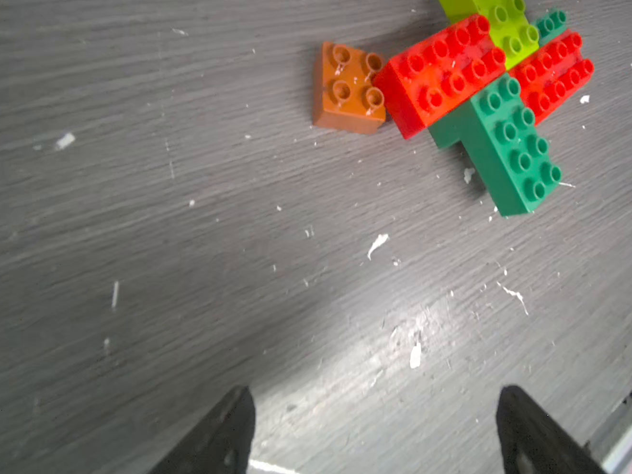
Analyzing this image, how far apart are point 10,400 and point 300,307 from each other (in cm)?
10.0

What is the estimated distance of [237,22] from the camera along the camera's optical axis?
0.510 feet

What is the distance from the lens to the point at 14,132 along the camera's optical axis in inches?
5.25

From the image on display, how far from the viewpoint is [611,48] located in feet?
0.765

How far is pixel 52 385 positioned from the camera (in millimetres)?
132

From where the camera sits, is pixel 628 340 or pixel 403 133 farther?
pixel 628 340

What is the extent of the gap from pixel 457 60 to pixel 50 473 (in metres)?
0.220

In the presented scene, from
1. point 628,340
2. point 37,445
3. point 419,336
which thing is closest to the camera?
point 37,445

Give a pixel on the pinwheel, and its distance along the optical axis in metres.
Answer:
[488,88], 0.145 metres

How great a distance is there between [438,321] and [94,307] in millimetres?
156

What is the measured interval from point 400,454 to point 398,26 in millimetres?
220

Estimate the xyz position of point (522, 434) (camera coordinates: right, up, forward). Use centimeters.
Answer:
(4.8, -4.3, 6.9)

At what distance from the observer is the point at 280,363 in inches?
5.94

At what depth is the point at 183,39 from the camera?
0.490 feet

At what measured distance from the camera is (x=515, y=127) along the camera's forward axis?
0.142 meters

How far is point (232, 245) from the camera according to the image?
149 mm

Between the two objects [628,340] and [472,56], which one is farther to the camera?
[628,340]

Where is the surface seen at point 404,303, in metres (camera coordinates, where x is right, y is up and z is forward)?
(0.049, -0.033, 0.169)
